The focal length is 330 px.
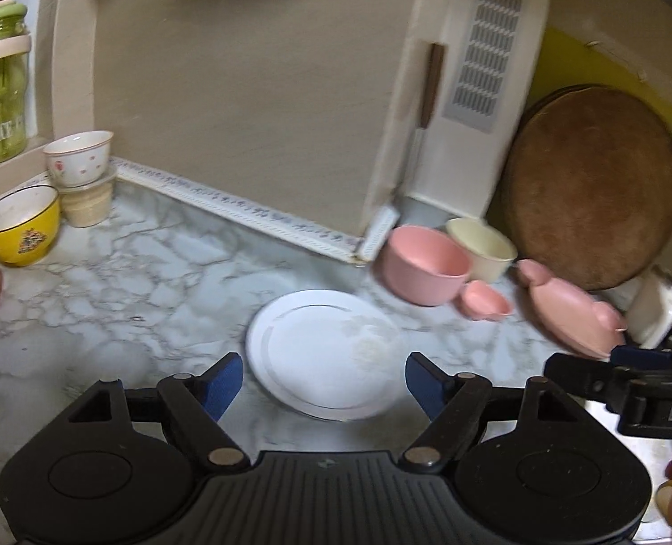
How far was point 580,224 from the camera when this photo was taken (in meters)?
0.450

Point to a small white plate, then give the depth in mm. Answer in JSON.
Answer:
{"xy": [324, 360], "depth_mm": 305}

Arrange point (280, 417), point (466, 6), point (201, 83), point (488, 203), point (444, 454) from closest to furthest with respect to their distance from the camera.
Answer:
point (444, 454) < point (280, 417) < point (201, 83) < point (466, 6) < point (488, 203)

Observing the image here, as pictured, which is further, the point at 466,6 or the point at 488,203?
the point at 488,203

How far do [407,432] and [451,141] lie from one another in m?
0.424

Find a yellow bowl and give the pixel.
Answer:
(18, 224)

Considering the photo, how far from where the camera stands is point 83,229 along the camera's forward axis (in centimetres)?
38.7

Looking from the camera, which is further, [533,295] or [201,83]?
[533,295]

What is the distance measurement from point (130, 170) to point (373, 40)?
39.2cm

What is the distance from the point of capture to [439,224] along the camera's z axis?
1.794 feet

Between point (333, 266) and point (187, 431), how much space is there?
302 mm

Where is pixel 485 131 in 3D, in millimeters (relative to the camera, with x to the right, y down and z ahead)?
(231, -218, 449)

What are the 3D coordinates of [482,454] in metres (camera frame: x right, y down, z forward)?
(0.030, 0.037, 0.056)

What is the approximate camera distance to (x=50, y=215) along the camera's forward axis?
29.6cm

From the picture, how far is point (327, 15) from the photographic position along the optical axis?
0.239 m

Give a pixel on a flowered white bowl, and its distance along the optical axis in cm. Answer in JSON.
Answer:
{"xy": [78, 157], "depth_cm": 31.8}

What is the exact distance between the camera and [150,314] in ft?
0.989

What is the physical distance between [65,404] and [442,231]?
566 mm

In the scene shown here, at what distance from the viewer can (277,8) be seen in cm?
24.6

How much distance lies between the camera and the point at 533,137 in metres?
0.404
